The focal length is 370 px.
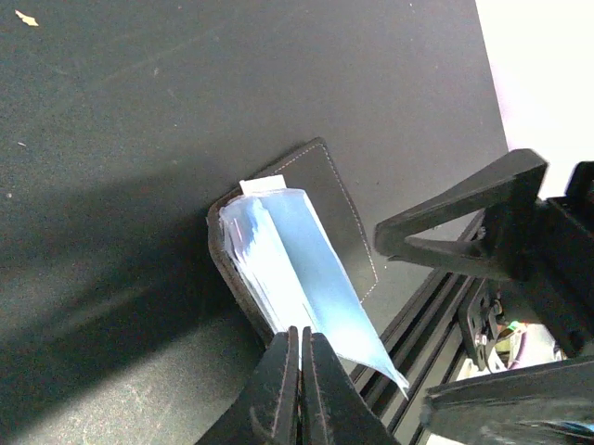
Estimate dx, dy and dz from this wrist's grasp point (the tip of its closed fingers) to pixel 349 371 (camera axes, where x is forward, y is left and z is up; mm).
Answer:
(123, -31, -55)

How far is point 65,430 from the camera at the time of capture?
0.110 m

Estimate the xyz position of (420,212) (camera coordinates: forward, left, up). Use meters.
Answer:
(0.160, -0.054, 0.005)

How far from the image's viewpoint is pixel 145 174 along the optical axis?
0.138 metres

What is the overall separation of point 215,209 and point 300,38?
0.416 feet

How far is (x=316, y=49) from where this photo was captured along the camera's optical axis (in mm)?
226

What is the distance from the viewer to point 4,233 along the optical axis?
0.344ft

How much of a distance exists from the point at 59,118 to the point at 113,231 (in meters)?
0.041

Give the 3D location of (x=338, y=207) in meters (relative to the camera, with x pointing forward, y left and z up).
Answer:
(0.224, -0.025, 0.011)

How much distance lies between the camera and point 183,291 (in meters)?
0.144

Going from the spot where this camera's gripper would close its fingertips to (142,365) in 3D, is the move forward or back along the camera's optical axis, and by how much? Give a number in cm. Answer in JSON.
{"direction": "forward", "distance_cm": 3.3}

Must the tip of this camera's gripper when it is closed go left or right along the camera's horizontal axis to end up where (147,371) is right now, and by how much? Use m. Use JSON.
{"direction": "left", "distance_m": 0.055}

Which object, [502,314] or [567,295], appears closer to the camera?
[567,295]

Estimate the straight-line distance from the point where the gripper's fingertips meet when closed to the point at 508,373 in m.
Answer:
0.056

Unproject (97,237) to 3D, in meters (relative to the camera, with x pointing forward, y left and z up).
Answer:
(0.123, 0.068, -0.004)

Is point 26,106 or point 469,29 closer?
point 26,106

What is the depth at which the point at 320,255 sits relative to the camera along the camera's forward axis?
0.454 ft

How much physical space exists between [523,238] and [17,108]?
20.7 cm

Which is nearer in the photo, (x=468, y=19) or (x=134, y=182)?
(x=134, y=182)

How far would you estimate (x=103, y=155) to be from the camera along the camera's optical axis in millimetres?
127

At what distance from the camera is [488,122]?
0.498m

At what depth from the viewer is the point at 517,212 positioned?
0.533 feet

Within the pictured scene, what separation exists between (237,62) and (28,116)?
0.096 m

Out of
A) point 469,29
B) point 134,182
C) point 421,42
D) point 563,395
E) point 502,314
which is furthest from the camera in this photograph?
point 469,29

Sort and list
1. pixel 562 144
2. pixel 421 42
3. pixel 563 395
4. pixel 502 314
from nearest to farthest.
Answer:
pixel 563 395, pixel 421 42, pixel 502 314, pixel 562 144

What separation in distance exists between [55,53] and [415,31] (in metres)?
0.324

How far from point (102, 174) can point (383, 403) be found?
0.216 metres
